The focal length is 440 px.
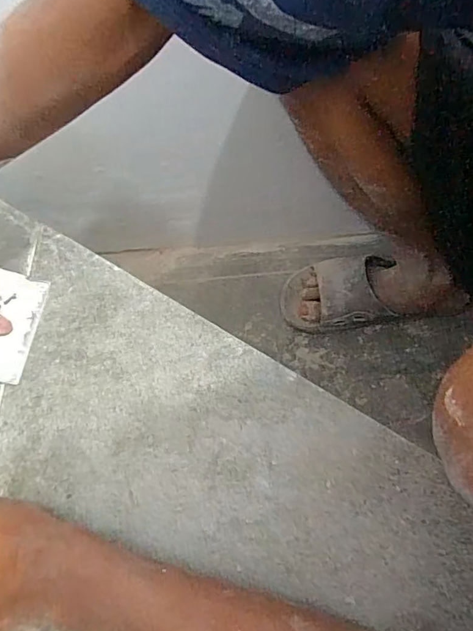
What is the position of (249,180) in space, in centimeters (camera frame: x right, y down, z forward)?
(1.7, -17.9, 58.0)

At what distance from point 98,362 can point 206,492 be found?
5.35 inches

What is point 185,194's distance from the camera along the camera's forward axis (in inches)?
23.29

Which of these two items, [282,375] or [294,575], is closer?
[294,575]

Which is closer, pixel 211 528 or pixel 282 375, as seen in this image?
pixel 211 528

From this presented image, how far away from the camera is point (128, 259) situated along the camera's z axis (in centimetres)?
69.1

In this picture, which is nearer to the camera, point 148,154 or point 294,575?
point 294,575

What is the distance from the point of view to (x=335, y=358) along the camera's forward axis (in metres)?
0.617

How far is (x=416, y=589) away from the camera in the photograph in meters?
0.298

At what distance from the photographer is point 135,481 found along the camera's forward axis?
0.332 metres

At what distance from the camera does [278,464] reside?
0.336m

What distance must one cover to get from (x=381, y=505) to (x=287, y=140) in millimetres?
405

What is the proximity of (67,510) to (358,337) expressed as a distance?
1.426ft

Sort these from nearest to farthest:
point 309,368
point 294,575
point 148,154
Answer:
point 294,575, point 148,154, point 309,368

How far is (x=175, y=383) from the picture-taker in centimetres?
36.2

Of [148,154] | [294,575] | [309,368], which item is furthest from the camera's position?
[309,368]

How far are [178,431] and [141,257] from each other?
40.6 cm

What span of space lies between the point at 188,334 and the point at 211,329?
2.0cm

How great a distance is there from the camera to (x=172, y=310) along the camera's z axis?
391mm

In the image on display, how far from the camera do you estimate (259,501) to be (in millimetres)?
325

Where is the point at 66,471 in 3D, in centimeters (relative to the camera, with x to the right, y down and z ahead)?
(-12.7, 11.5, 33.5)

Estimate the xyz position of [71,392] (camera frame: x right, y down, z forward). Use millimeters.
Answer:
(-134, 62, 361)

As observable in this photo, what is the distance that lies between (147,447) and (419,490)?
0.651 ft
